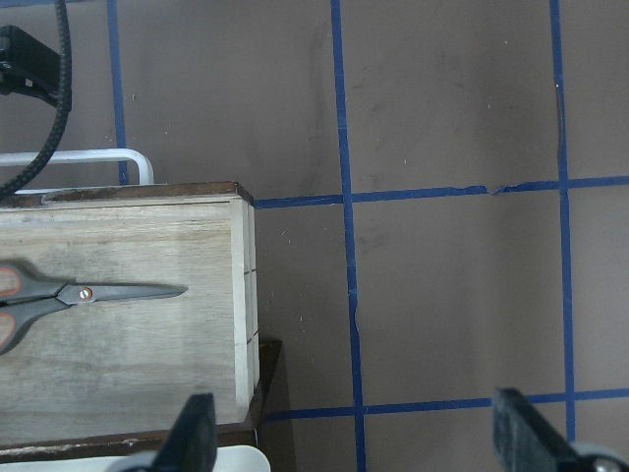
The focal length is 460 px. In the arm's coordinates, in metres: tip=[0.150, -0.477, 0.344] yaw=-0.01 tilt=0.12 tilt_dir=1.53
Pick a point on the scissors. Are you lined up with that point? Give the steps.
Scissors: pixel (29, 297)
Going straight down, the gripper lands at: (329, 295)
Offset right in the image ≈ -0.253 m
Offset up in the image ≈ 0.017 m
Image right, in the arm's axes = (cos(yaw), sin(yaw)) = (cos(-0.01), sin(-0.01)) = (1.000, -0.010)
Image up, in the arm's axes = (-sin(yaw), cos(yaw)) = (0.010, 1.000)
Move = offset right · image right + offset up · image up = -0.253 · (1.000, -0.010) + 0.017 · (0.010, 1.000) = (-0.253, 0.020) m
Target = tip + move = (0.150, -0.477) + (-0.253, 0.020) = (-0.103, -0.457) m
Distance to move = √((-0.253)² + 0.020²) = 0.254 m
Lined up (within 0.02 m)? 0.254 ≥ 0.02, so no
